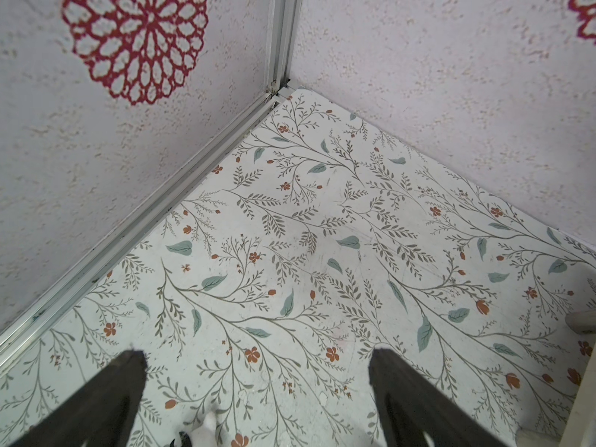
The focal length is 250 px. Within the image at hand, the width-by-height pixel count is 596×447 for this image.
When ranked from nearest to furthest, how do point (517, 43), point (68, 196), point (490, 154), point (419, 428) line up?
point (419, 428) < point (68, 196) < point (517, 43) < point (490, 154)

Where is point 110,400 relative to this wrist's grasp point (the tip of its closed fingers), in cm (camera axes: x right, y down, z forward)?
(-4.2, -0.1, -2.8)

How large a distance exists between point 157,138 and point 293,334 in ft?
0.99

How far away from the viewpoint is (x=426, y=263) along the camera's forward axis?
1.168ft

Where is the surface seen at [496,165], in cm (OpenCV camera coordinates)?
(29.5, -8.3, 42.3)

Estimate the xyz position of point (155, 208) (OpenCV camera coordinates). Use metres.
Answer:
(-0.221, -0.022, 0.358)

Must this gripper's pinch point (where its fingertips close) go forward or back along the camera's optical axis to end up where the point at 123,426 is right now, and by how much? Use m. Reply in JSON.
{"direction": "back", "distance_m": 0.021}

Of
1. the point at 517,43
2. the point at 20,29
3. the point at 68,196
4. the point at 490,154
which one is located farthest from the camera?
the point at 490,154

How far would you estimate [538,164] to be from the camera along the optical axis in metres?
0.40

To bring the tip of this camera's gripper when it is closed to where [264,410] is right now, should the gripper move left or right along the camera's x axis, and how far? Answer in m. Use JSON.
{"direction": "left", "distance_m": 0.022}

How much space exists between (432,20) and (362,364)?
410 millimetres

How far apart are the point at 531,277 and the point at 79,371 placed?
552 mm

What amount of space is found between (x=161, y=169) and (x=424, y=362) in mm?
422

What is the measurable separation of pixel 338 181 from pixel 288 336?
21.7 centimetres

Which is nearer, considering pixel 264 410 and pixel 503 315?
pixel 264 410

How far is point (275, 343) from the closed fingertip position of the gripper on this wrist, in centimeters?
20.1

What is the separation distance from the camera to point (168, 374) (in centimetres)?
24.7

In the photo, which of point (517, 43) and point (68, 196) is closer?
point (68, 196)

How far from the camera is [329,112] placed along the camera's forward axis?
0.45 meters

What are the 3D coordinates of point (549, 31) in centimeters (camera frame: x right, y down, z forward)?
(27.1, -19.7, 31.4)

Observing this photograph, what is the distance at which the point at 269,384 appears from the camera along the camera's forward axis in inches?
10.33

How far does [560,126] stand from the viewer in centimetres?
36.0

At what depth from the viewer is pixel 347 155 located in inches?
16.21

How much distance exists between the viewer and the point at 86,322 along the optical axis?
0.25 meters

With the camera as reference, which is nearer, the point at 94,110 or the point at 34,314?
the point at 94,110

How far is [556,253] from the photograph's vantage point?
15.62 inches

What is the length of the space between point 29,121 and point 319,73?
42.7 cm
